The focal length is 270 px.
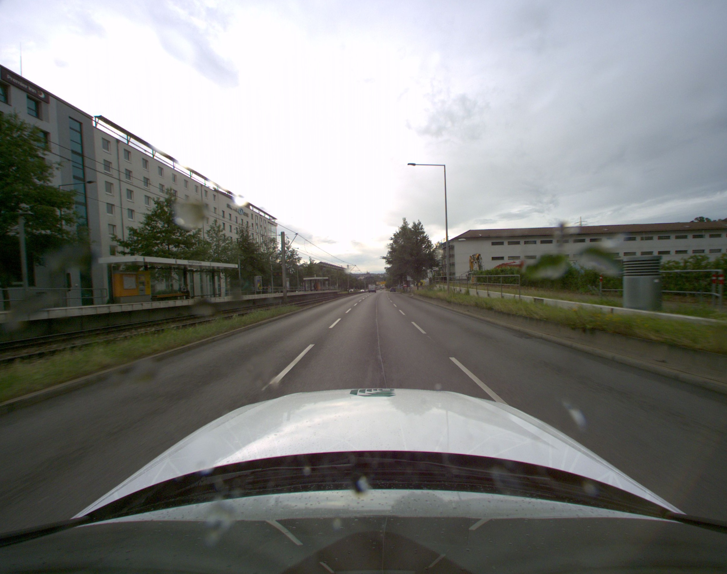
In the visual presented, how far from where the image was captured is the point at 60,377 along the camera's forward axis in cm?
445

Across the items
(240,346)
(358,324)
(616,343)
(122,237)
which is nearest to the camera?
(616,343)

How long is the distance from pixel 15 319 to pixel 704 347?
1934 cm

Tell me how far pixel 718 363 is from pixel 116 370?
400 inches

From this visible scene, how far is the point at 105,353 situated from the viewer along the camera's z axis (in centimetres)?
608

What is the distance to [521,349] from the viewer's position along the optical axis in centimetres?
676

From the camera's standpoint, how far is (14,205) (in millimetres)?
19463

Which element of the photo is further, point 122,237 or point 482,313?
point 122,237

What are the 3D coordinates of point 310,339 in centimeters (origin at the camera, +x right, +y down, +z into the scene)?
(-180, 164, 837)

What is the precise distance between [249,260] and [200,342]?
159ft

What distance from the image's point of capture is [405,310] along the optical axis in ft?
60.1

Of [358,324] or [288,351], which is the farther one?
[358,324]

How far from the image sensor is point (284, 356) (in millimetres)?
6278

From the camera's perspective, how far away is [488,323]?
11.4 m

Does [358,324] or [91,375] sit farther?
[358,324]

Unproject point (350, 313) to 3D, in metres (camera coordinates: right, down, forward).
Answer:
(-1.09, 1.68, 16.59)

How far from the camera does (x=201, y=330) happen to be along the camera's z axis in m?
8.85

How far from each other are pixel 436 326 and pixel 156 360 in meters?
8.75

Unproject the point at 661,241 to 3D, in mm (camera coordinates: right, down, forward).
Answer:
(64740, -9582, 60105)

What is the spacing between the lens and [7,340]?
406 inches

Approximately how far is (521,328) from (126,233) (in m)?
48.1

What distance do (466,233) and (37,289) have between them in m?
68.4

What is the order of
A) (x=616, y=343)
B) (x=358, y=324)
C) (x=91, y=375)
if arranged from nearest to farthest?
(x=91, y=375) → (x=616, y=343) → (x=358, y=324)
